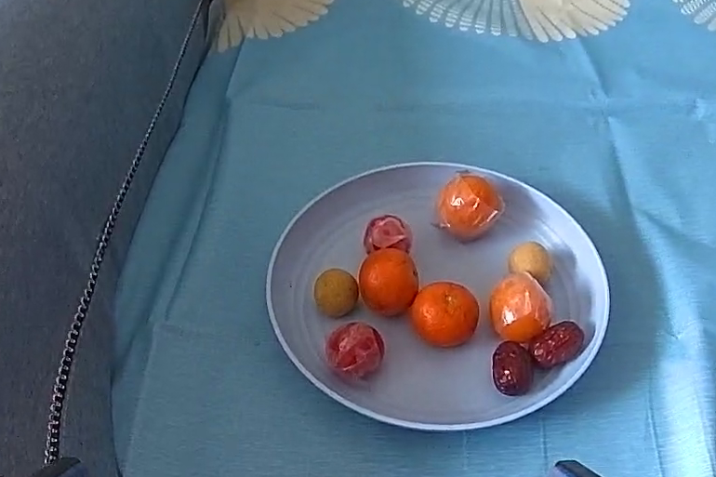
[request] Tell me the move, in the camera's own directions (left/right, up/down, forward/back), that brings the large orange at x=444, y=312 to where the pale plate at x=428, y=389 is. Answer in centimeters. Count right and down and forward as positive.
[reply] [-0.9, +4.1, -0.3]
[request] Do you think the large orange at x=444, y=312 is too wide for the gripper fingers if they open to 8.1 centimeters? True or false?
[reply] False
